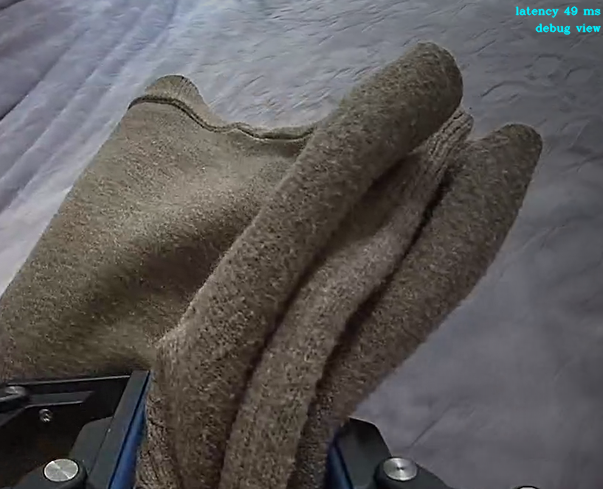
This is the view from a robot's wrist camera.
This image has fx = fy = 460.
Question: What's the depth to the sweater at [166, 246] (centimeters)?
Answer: 16.9cm.

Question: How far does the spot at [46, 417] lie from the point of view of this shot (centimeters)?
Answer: 12.3cm.

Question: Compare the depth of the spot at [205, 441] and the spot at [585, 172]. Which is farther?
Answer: The spot at [585, 172].

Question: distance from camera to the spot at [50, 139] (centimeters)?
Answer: 64.5cm.

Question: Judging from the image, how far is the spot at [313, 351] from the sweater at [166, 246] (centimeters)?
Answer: 9.9cm.

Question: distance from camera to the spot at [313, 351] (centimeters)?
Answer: 8.9cm.

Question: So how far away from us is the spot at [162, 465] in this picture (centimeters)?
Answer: 9.2cm.

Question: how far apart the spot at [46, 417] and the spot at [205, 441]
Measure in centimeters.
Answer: 7.1cm.

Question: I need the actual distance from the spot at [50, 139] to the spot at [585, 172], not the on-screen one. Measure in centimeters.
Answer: 71.7cm.

